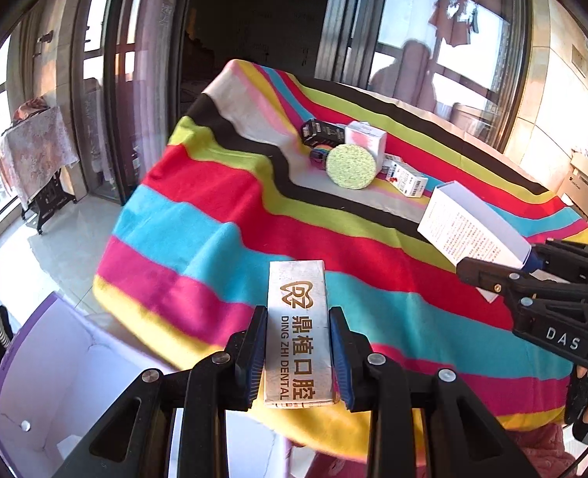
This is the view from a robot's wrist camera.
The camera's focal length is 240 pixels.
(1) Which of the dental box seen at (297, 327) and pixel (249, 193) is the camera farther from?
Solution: pixel (249, 193)
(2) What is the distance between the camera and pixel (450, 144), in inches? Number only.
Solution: 17.4
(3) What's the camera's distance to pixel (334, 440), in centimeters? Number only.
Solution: 9.8
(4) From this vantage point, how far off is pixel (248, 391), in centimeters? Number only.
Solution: 6.6
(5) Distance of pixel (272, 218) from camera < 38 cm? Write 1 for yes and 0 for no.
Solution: 1
